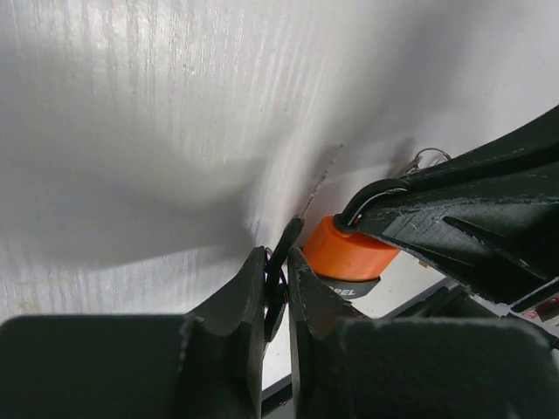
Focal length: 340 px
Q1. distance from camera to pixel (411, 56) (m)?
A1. Somewhere near 0.159 meters.

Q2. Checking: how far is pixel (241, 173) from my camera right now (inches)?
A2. That's 5.0 inches.

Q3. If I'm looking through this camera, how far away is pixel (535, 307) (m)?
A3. Roughly 0.148 meters.

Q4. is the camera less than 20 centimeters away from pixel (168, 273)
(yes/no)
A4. Yes

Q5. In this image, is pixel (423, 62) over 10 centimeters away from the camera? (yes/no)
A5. Yes

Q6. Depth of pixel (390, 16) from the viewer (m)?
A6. It's about 0.136 meters away.

